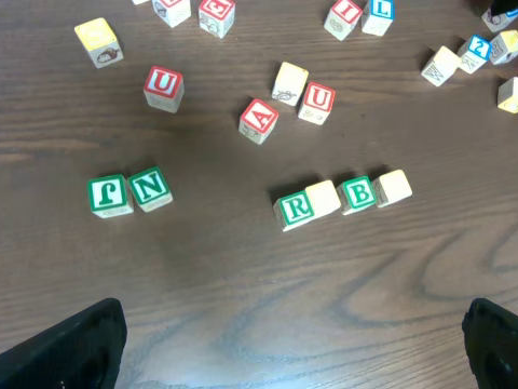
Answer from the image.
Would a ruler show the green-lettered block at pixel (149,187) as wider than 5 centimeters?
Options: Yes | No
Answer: No
